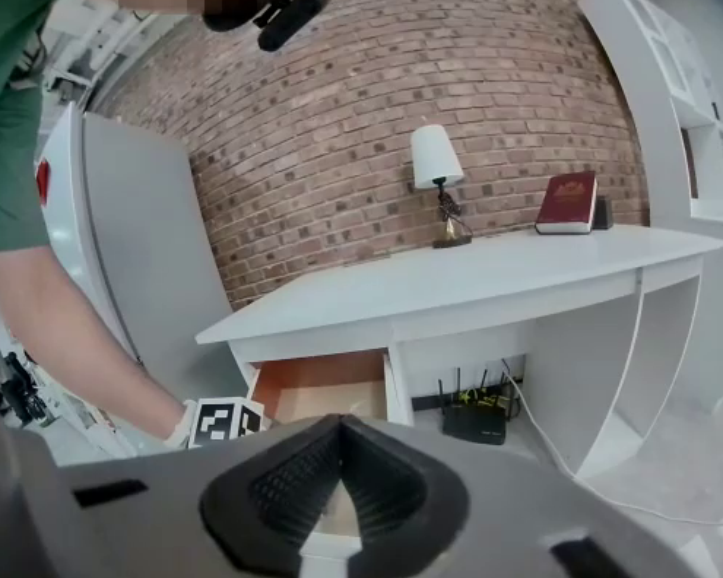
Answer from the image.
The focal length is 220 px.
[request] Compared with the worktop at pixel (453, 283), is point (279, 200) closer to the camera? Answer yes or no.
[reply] No.
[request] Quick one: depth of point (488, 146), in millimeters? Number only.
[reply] 716
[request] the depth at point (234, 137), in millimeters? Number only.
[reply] 783
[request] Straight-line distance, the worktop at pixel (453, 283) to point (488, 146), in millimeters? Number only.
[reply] 758
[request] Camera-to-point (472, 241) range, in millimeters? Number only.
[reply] 727
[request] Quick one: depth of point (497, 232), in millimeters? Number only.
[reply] 796
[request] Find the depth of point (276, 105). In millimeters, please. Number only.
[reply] 738
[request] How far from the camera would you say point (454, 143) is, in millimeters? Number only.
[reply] 730
